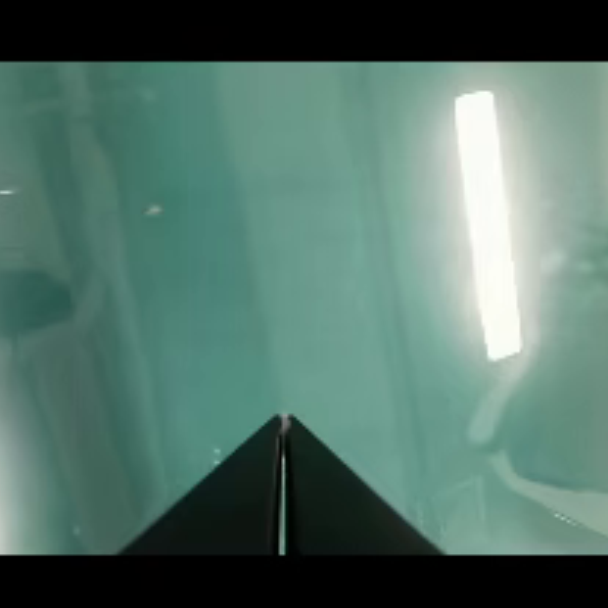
The actual distance between the spot at column 380, row 318 and the spot at column 439, row 465 is close to 4.9 in.
The actual distance between the spot at column 550, row 421 and the spot at column 342, row 447 is close to 7.2 in.
The actual distance between the spot at column 54, row 512 and the spot at column 348, row 142 is close to 11.4 in.
As for the spot at column 54, row 512 and the spot at column 439, row 465, the farther away is the spot at column 439, row 465.
Measured from the camera, the spot at column 342, row 447 is 18.9 in away.
Of the spot at column 380, row 318 and the spot at column 113, row 192, the one farther from the camera is the spot at column 380, row 318.
Measured from the camera, the spot at column 348, row 142 is 18.0 in away.
